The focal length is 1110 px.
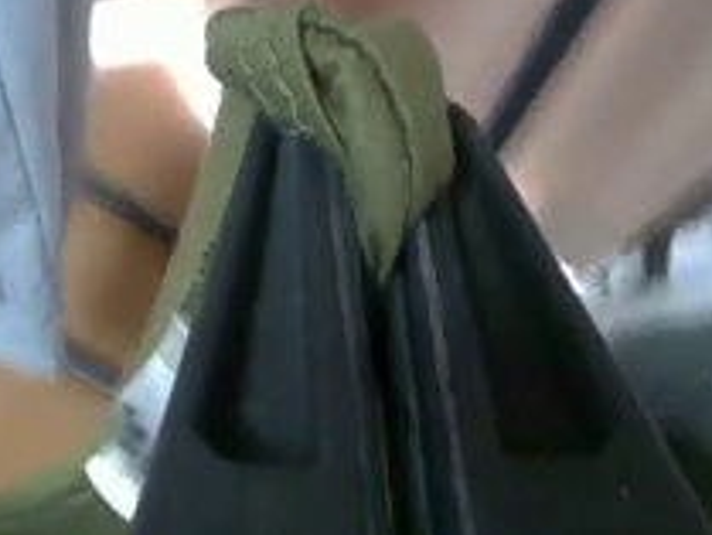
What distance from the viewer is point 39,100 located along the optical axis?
0.507 m

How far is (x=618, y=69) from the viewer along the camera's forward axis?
3.113ft

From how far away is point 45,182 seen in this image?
55.9 cm

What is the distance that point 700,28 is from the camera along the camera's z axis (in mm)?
884

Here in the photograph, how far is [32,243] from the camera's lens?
0.596 meters

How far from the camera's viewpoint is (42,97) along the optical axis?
20.00 inches
